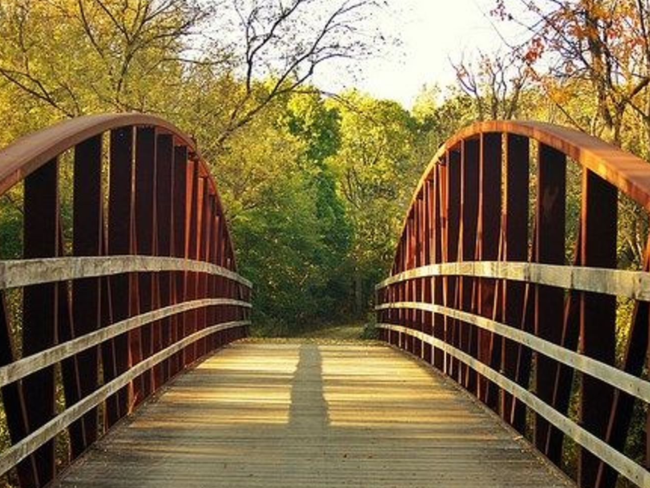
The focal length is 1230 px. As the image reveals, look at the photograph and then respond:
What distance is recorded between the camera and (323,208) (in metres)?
65.9

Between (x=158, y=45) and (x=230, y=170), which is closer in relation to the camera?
(x=158, y=45)

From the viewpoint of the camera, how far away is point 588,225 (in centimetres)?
619

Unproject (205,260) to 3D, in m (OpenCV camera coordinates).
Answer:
(-1.51, 0.20, 15.47)

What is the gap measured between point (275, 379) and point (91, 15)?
18391mm

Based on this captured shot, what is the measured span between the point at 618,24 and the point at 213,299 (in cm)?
660

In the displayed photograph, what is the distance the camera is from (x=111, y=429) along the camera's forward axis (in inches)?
302

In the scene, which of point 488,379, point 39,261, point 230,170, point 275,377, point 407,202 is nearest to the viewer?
point 39,261

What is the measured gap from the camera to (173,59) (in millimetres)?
25510

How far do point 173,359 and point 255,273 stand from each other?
121 ft

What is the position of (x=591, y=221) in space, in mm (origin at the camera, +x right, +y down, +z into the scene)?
(1343, -114, 6193)

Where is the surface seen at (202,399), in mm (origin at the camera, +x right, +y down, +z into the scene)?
(-952, 1209, 9556)

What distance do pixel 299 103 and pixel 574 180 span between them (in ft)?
167

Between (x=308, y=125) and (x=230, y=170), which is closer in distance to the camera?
(x=230, y=170)

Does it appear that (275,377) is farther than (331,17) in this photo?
No

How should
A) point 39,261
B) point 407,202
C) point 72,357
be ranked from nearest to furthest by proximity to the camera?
point 39,261 < point 72,357 < point 407,202

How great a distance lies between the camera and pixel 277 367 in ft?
43.0

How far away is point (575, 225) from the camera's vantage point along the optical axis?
26.6 meters

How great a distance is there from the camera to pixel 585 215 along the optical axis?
6205 mm

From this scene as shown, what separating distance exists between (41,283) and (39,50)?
23.2m

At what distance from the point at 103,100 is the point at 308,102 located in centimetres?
4872

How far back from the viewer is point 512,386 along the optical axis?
7.65 metres

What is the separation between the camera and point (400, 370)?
41.4 feet
